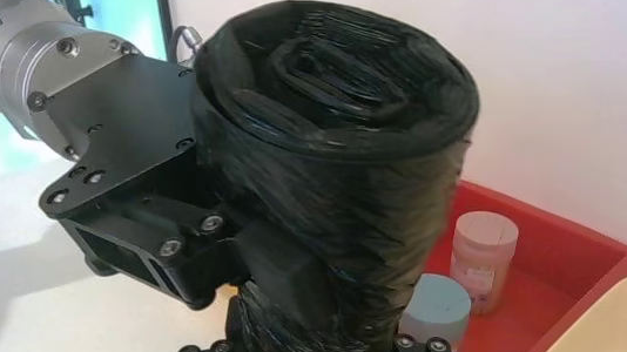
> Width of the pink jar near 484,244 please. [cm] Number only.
4.4
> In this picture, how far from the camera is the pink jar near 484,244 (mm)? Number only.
367
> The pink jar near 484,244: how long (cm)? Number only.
8.7
